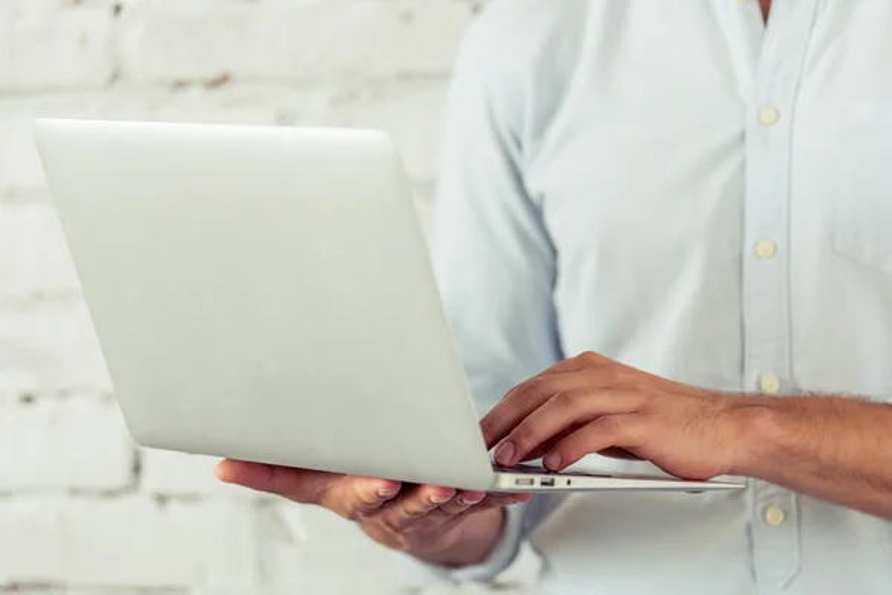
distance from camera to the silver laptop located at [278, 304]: 1.05 m
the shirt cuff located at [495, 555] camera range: 1.43 m
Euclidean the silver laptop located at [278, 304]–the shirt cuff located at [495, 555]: 0.45 m
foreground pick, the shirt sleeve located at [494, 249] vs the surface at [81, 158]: The surface at [81, 158]
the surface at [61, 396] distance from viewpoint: 1.68 m
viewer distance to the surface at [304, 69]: 1.60 m
